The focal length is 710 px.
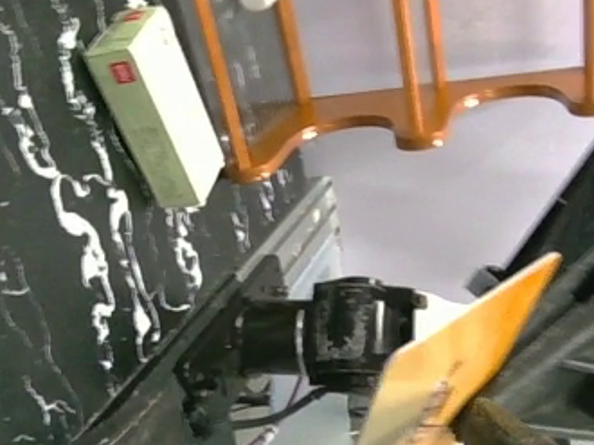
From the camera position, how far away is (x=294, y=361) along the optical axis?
1.804ft

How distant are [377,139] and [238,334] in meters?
0.325

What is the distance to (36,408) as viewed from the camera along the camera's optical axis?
0.365 m

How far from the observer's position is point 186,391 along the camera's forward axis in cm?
50.2

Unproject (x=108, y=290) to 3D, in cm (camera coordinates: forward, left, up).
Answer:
(43.3, 11.4, -4.2)

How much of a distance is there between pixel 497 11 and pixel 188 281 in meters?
0.410

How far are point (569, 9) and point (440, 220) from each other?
10.11 inches

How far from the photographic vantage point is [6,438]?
1.125 feet

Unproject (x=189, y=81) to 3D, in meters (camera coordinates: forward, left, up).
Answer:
(0.475, 0.069, 0.090)

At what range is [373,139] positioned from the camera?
2.622 feet

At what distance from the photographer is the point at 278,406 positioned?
0.661 metres

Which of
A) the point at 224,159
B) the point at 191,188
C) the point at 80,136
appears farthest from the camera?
the point at 224,159

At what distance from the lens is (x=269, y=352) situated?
21.84 inches

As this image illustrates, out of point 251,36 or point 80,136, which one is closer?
point 80,136

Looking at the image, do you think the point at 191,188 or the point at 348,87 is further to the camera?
the point at 348,87

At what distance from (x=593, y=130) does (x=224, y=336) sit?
441 millimetres

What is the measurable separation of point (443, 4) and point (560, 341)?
23.23 inches

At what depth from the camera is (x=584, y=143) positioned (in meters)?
0.733

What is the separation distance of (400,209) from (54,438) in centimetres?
53.1

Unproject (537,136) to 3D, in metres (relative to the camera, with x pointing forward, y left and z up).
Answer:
(0.745, -0.252, 0.090)

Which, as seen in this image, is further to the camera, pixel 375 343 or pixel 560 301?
pixel 375 343

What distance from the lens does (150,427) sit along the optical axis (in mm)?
123

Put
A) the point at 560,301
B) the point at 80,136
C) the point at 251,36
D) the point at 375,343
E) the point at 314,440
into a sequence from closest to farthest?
the point at 560,301
the point at 80,136
the point at 375,343
the point at 251,36
the point at 314,440
